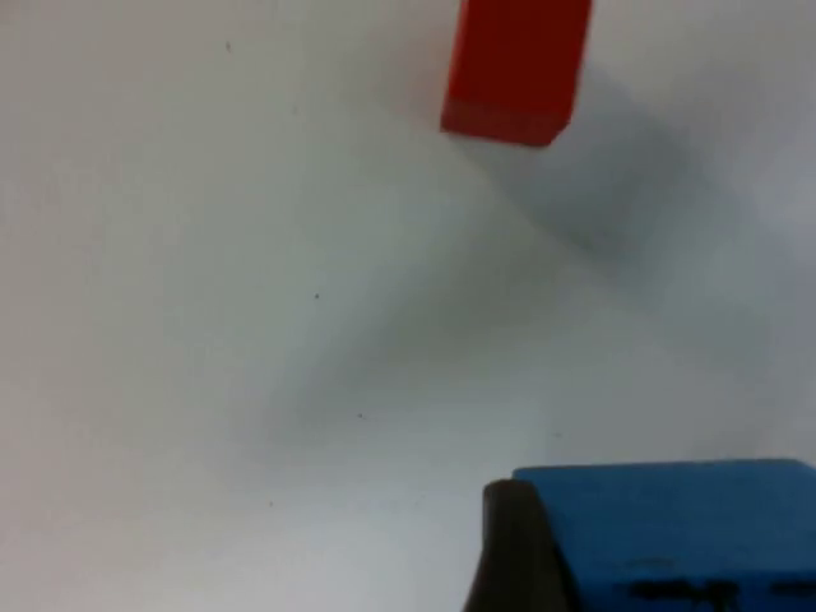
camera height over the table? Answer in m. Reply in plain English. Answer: The lens's height over the table is 0.199 m.
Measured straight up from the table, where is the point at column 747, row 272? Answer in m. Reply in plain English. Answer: Relative to the table, the height of the point at column 747, row 272 is 0.000 m.
